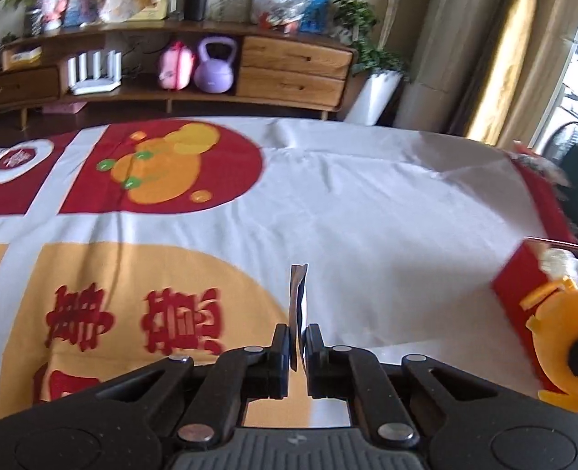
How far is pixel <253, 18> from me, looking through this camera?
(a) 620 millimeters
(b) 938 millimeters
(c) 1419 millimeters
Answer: c
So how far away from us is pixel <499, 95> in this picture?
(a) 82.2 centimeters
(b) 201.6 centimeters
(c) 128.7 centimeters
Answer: c
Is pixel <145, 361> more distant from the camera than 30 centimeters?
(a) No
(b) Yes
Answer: a
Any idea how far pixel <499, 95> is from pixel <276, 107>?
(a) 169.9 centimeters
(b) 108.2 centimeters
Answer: b
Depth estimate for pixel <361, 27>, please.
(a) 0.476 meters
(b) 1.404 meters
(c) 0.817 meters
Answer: b
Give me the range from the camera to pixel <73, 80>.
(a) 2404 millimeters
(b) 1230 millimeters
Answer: b
